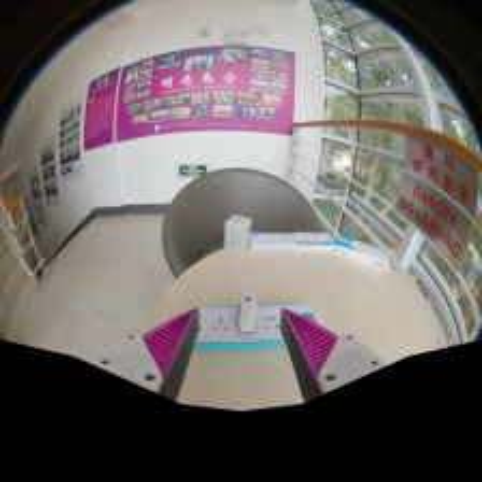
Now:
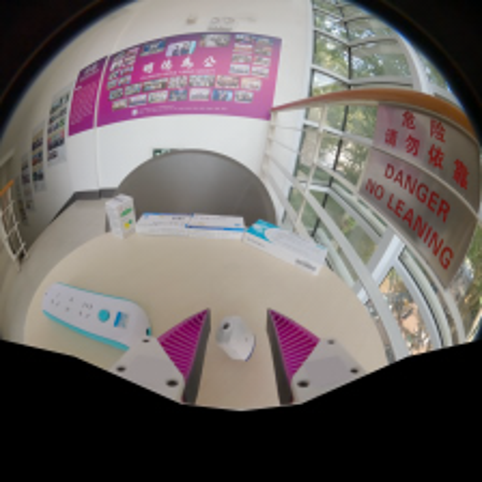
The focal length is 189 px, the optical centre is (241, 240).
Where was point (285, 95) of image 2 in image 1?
[303, 111]
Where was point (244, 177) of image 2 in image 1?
[290, 194]
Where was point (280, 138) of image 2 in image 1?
[304, 153]
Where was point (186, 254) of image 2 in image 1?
[305, 265]
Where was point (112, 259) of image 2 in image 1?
[245, 274]
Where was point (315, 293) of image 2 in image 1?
[387, 282]
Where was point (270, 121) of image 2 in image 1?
[292, 136]
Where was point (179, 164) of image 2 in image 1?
[229, 182]
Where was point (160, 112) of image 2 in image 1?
[184, 129]
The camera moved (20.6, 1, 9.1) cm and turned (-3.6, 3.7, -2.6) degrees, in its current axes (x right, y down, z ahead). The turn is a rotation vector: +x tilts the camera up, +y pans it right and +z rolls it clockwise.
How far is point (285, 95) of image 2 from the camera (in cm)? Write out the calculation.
In image 1: (303, 111)
Lens distortion: too large to triangulate
Depth by eye ≈ 154.1 cm
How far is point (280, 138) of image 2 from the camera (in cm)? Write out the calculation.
In image 1: (304, 153)
Lens distortion: too large to triangulate
Depth by eye ≈ 183.9 cm
